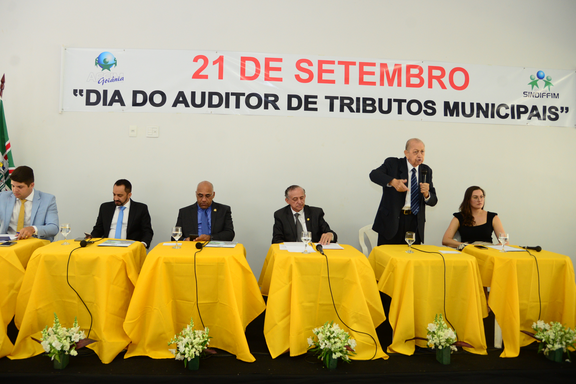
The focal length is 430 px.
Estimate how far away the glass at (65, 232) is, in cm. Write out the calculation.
Edge pixels: (65, 223), (66, 245)
Physical size ≈ 17.2 cm
Apparent size = √((66 − 65)² + (245 − 223)²) = 22 px
Depth = focal length × physical size / apparent size = 430 × 17.2 / 22 = 336.2 cm
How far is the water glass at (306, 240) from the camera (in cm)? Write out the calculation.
Edge pixels: (306, 231), (306, 253)
Physical size ≈ 17.4 cm
Apparent size = 253 − 231 = 22 px
Depth = focal length × physical size / apparent size = 430 × 17.4 / 22 = 340.1 cm
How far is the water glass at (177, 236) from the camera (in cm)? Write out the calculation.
Edge pixels: (176, 226), (176, 248)
Physical size ≈ 17.7 cm
Apparent size = 248 − 226 = 22 px
Depth = focal length × physical size / apparent size = 430 × 17.7 / 22 = 346.0 cm
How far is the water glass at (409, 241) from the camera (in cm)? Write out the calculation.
Edge pixels: (410, 231), (409, 253)
Physical size ≈ 17.2 cm
Apparent size = √((410 − 409)² + (253 − 231)²) = 22 px
Depth = focal length × physical size / apparent size = 430 × 17.2 / 22 = 336.2 cm
